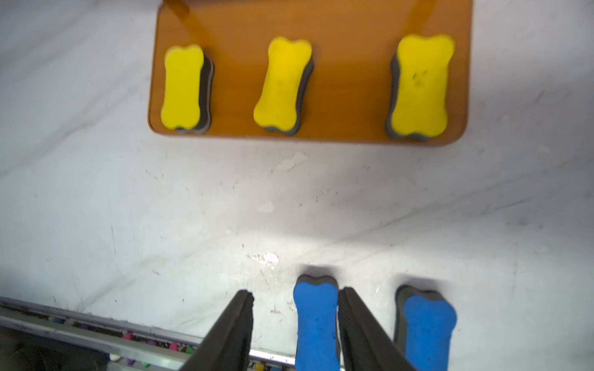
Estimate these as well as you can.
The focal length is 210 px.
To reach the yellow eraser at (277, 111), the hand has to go left.
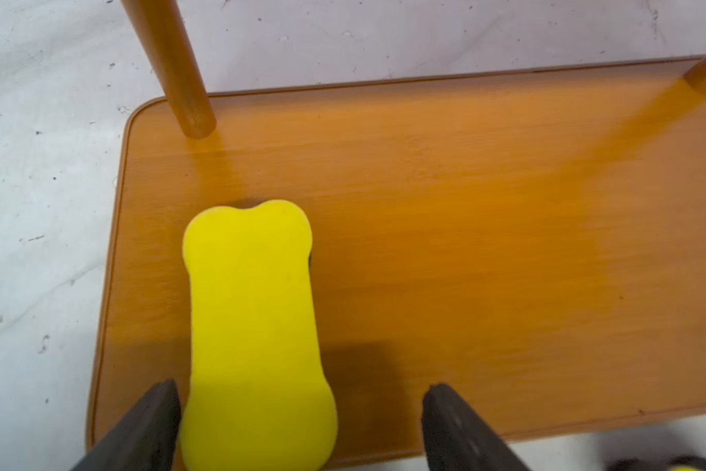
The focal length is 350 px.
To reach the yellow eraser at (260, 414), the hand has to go left.
